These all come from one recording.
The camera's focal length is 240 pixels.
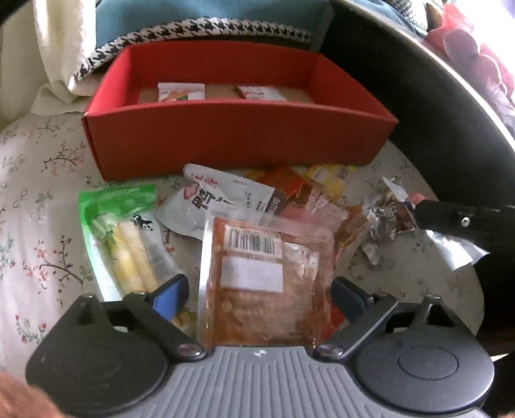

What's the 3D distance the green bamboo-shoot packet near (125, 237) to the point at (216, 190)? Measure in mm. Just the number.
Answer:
76
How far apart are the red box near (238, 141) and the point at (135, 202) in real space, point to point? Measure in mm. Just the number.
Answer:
92
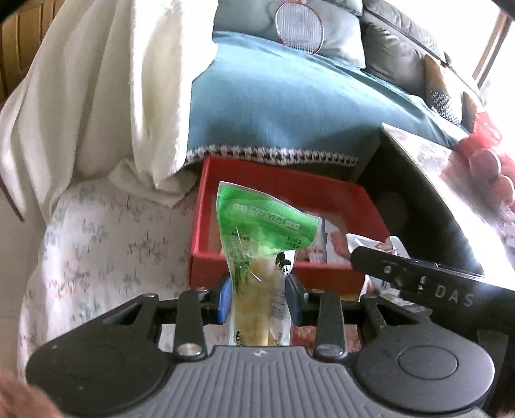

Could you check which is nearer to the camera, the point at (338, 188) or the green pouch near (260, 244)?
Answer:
green pouch near (260, 244)
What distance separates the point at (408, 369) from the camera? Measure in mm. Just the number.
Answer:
45
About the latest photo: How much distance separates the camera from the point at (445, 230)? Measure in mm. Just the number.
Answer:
288
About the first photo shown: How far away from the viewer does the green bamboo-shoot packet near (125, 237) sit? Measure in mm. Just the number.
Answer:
150
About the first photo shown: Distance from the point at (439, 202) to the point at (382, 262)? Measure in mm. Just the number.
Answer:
106
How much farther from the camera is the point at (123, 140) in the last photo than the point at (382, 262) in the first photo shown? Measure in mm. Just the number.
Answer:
90
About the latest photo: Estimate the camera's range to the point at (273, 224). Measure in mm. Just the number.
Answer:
145
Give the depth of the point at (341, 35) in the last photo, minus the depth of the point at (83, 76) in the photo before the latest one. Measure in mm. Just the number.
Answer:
505
